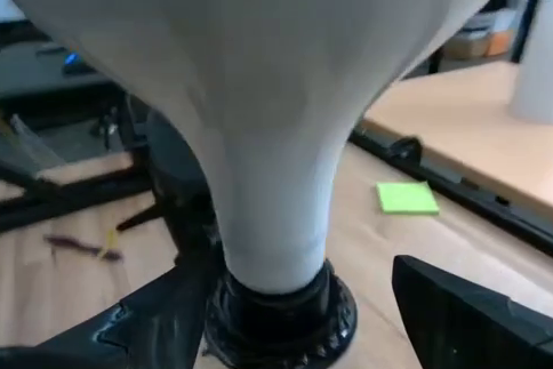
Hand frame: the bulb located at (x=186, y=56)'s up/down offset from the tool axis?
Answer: up 5.8 cm
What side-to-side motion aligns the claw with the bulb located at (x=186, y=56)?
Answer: left 2.7 cm
